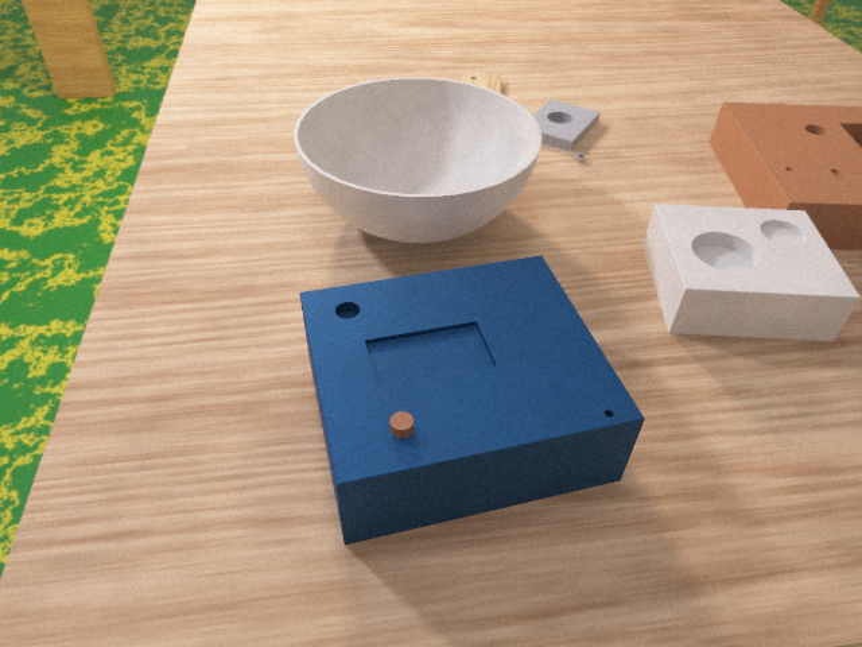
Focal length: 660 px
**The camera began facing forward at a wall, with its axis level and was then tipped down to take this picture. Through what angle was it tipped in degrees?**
44

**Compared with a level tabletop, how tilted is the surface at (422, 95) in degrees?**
79

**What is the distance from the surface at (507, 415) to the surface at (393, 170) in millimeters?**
339

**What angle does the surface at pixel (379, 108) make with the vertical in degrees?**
19

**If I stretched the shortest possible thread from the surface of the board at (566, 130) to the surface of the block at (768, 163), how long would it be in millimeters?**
116

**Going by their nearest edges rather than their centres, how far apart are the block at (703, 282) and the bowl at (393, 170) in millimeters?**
101

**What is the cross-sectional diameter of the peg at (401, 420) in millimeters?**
12

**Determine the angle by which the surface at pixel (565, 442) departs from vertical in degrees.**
1

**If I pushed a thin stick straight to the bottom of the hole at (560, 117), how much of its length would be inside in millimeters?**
10

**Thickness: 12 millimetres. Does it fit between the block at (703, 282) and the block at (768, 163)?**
no

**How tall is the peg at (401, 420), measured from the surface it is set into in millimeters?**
7

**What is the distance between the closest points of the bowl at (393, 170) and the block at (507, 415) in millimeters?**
57

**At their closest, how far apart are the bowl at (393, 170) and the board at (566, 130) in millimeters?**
92

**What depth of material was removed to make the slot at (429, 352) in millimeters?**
4

